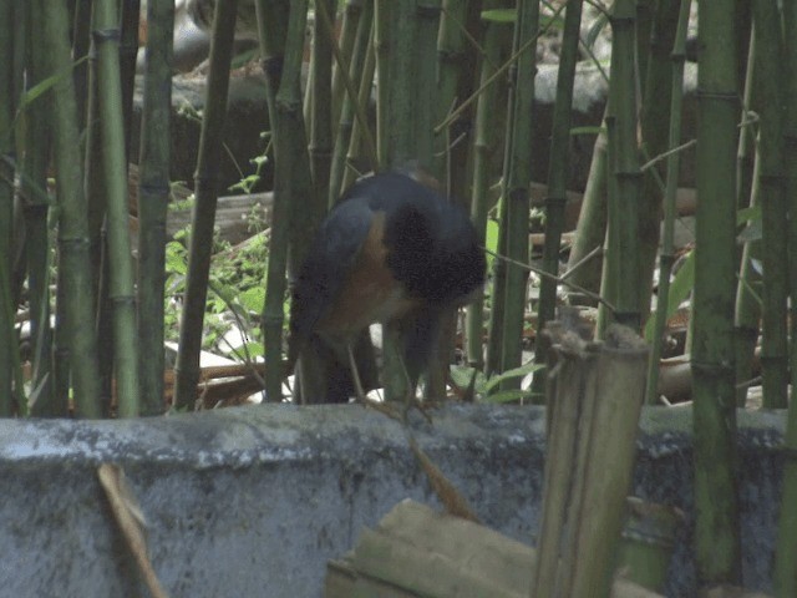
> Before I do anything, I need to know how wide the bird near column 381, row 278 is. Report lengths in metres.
0.089
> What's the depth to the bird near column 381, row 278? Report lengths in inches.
49.7
